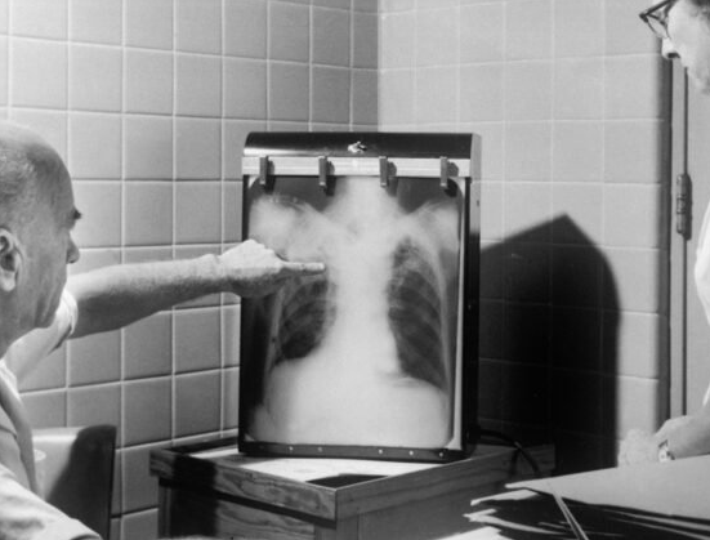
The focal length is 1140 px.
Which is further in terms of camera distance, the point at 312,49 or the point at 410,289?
the point at 312,49

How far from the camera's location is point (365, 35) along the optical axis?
103 inches

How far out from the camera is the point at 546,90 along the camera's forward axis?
7.74 ft

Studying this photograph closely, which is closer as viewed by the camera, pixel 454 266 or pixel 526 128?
pixel 454 266

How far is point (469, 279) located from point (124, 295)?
0.60 m

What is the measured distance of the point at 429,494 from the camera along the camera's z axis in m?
1.97

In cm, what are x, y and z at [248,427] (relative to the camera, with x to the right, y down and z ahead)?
(-20, 29, 210)

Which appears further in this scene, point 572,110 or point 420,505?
point 572,110

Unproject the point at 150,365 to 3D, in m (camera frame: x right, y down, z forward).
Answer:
(-0.42, 0.19, 2.33)

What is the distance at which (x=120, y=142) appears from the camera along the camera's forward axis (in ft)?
7.35

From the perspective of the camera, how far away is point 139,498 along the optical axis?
232 cm

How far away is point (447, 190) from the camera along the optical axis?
6.60 ft

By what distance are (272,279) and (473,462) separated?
1.59ft

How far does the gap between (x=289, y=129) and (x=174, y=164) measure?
0.30 meters

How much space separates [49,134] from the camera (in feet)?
7.04

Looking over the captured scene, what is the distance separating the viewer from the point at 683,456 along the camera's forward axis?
134cm

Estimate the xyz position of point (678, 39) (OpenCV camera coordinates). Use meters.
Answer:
(0.45, -0.32, 1.57)

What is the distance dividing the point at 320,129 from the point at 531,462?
2.93ft

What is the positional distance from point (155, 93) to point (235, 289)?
53 cm

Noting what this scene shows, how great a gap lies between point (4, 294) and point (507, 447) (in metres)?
1.20

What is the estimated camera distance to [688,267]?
2.20m
